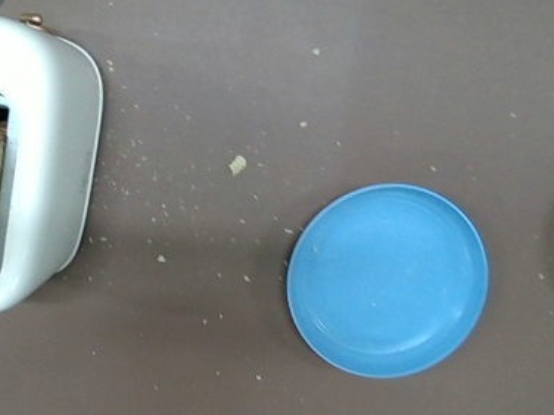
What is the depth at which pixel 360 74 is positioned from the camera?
1.862 feet

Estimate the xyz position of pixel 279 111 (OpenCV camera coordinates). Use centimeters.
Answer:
(0.1, -9.4, 56.5)

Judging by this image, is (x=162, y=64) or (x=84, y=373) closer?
(x=162, y=64)

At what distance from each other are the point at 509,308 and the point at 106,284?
0.420 m

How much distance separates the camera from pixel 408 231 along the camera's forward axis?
0.590 metres

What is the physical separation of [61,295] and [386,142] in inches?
14.40

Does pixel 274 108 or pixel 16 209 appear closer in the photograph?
pixel 16 209

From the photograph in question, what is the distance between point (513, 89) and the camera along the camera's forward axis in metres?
0.585

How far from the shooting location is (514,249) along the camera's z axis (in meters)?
0.612

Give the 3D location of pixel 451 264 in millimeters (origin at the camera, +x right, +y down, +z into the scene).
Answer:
(175, 58, 598)

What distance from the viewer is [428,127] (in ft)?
1.912

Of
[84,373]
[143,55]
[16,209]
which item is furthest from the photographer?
[84,373]

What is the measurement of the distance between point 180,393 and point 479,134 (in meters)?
0.407

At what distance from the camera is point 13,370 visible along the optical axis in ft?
1.897

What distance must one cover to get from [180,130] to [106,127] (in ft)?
0.238

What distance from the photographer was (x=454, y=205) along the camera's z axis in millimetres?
597

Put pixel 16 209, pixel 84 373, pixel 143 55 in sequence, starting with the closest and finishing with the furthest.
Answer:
pixel 16 209
pixel 143 55
pixel 84 373

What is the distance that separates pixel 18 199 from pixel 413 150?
0.376m

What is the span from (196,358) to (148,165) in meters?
0.210

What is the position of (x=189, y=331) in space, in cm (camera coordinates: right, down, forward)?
(-9.3, 13.1, 59.0)

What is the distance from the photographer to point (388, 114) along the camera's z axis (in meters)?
0.576

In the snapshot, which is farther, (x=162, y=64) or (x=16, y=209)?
(x=162, y=64)

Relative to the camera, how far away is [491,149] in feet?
1.944
